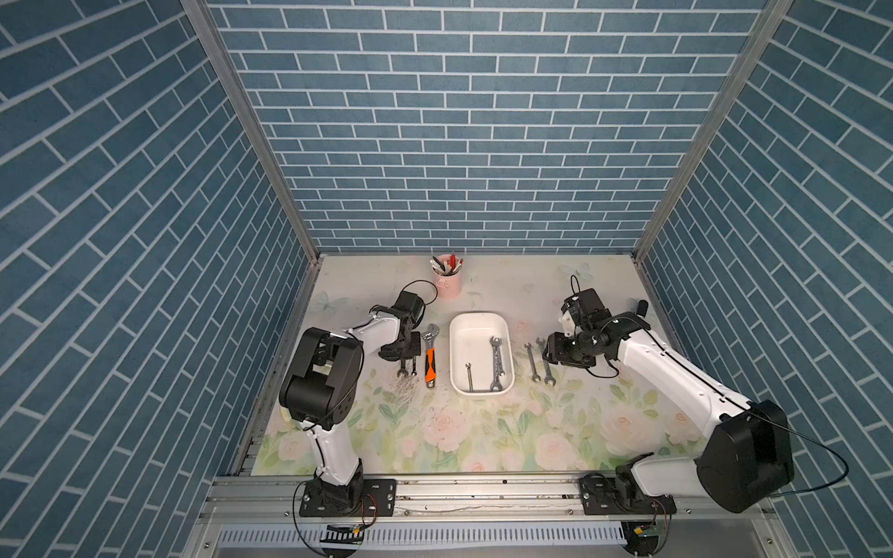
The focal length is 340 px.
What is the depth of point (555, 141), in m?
0.942
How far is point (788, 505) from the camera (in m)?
0.711
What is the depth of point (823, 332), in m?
0.635
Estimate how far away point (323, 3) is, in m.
0.714
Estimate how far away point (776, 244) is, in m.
0.729
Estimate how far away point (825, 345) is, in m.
0.632
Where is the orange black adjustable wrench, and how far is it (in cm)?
(433, 330), 101.9 cm
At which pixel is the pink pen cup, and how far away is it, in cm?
(444, 287), 104.5 cm
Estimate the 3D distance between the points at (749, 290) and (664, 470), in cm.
49.1
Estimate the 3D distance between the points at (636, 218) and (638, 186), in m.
0.129
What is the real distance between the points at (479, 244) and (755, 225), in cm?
76.2
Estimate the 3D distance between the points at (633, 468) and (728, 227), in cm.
63.3
